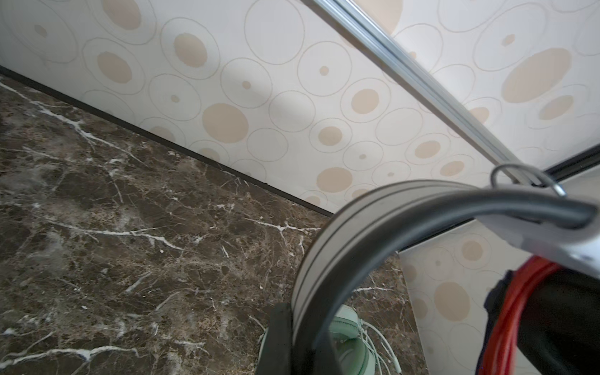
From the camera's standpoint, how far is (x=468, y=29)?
401mm

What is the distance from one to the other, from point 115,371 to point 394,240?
44.7cm

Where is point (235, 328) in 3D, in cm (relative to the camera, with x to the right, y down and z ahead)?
(-11.8, 24.1, 44.8)

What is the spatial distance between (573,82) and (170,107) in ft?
2.66

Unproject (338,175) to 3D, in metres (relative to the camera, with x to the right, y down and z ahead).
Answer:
(0.108, -0.034, 0.686)

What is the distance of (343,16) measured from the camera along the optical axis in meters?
0.36

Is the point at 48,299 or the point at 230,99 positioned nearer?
the point at 48,299

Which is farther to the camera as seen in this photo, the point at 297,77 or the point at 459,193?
the point at 297,77

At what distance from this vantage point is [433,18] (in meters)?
0.39

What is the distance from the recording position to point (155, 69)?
452 mm

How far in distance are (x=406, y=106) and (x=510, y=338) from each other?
0.47 m

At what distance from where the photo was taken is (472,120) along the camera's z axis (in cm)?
50.9

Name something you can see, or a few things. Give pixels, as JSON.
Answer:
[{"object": "thin red cord", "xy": [502, 318]}]

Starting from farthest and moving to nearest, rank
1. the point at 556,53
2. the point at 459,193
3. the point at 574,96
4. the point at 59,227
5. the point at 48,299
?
the point at 574,96 > the point at 556,53 > the point at 59,227 > the point at 48,299 > the point at 459,193

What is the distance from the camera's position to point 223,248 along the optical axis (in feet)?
1.66

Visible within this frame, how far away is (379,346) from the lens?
62.9 centimetres

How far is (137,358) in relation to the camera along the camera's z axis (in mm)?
352

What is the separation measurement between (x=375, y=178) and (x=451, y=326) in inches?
18.79
